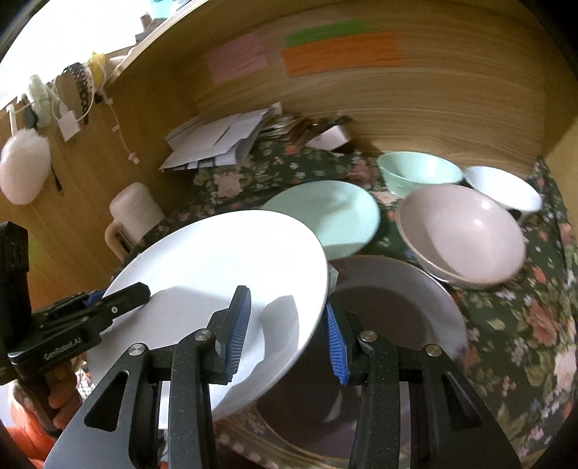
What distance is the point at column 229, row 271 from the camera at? The point at column 229, row 271 sits about 15.9 centimetres away.
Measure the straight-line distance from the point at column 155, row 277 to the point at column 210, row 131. About 31.3 centimetres.
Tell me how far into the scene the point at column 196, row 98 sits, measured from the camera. Roughly 43.5 centimetres.
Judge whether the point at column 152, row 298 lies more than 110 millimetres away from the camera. Yes
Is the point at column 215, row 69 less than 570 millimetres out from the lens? Yes
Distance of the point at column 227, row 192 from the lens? Roughly 38.9 centimetres.
